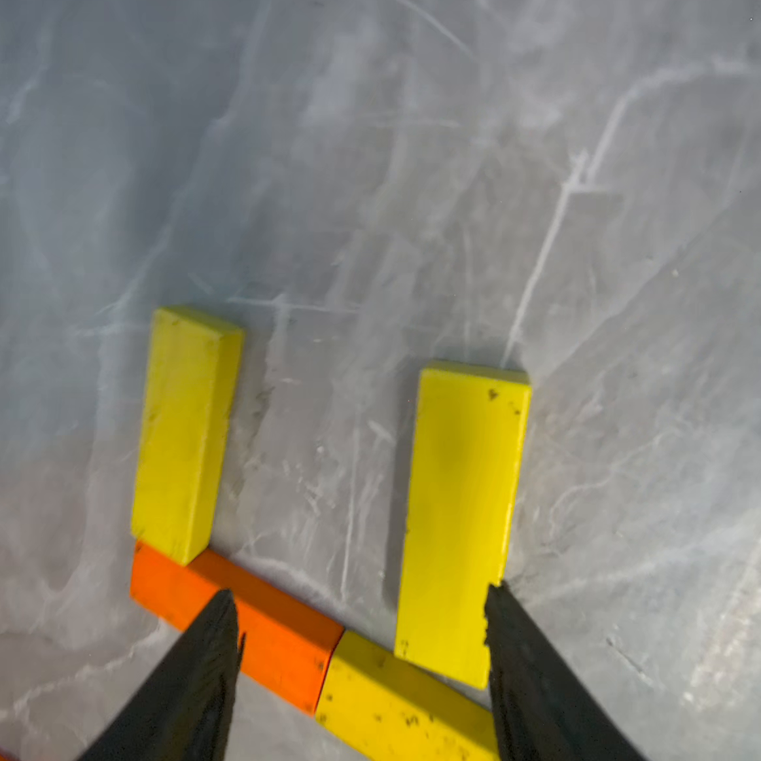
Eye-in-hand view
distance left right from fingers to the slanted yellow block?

right: 2.8 cm

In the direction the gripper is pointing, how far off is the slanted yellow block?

about 3.3 cm

